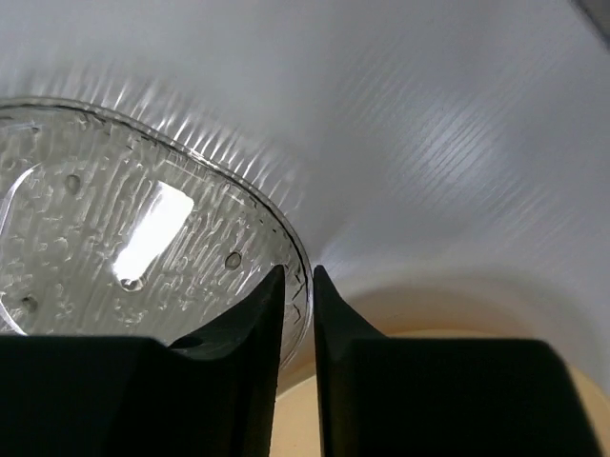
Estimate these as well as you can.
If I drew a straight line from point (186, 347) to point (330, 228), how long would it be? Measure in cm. The distance is about 8.7 centimeters.
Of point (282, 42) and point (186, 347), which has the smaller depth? Point (186, 347) is closer to the camera.
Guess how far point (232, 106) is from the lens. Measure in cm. Looks like 12.8 centimeters.
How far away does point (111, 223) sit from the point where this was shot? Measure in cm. That's 13.6 centimeters.
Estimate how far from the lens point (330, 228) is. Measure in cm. Maybe 14.9 centimeters.
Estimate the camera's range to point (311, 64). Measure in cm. The camera is 12.3 centimeters from point (311, 64).
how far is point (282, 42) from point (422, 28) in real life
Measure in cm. About 4.6 centimeters apart.
